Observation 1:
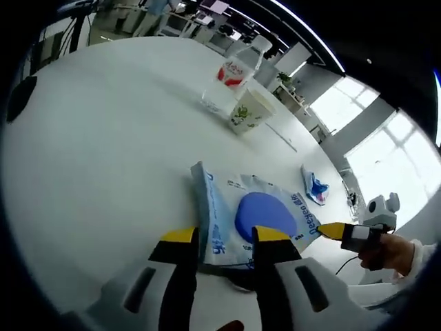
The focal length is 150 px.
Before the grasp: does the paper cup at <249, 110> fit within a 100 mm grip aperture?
Yes
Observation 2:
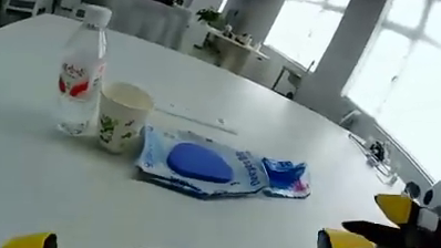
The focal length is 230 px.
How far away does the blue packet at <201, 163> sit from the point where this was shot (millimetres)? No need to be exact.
356
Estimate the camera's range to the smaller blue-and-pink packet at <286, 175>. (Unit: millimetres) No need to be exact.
422
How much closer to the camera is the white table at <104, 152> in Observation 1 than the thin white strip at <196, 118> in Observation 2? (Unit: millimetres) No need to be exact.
394
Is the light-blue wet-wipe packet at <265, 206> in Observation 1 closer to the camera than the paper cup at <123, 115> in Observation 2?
Yes
